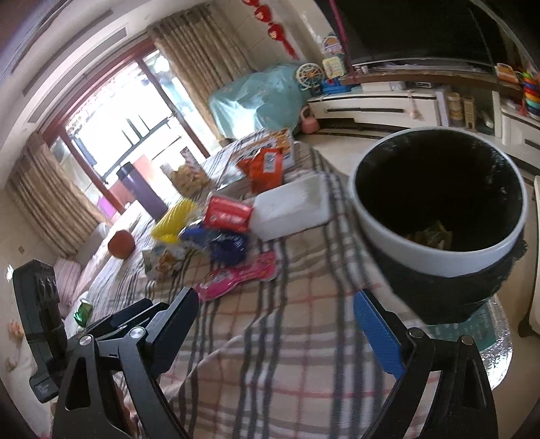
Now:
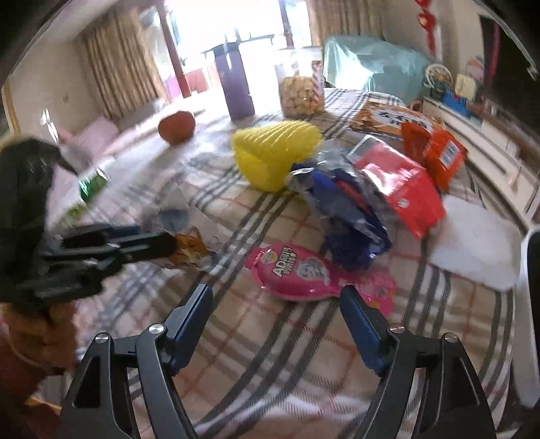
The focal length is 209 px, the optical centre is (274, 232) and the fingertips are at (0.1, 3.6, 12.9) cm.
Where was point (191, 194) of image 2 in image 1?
[145, 284]
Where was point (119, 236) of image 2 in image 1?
[123, 322]
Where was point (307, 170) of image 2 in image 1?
[182, 231]
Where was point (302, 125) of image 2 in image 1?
[179, 204]
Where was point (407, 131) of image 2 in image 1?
[243, 166]
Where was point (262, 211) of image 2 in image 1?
[179, 272]
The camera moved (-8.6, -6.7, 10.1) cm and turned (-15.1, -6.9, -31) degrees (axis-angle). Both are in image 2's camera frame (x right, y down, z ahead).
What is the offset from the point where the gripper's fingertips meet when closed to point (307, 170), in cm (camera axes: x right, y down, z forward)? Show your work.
Match in image 1: (182, 231)
Lens distortion: too large to triangulate
Estimated depth ≈ 13.8 cm
Right of the camera ≈ 2.3 cm
Down from the camera ≈ -4.3 cm
From the fingertips = (right, down, depth) − fingertips = (2.3, -4.3, 13.8) − (0.1, 3.6, 12.9) = (2.2, -7.9, 0.9) cm
Is that point where the fingertips would close? no
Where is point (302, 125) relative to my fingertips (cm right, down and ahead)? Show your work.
Match in image 1: (179, 204)
Lens distortion: too large to triangulate
Estimated depth ≈ 17.7 cm
Right of the camera ≈ 2.6 cm
Down from the camera ≈ -10.1 cm
From the fingertips = (right, down, depth) − fingertips = (2.6, -10.1, 17.7) − (0.1, 3.6, 12.9) = (2.5, -13.7, 4.8) cm
Is that point where the fingertips would close? no
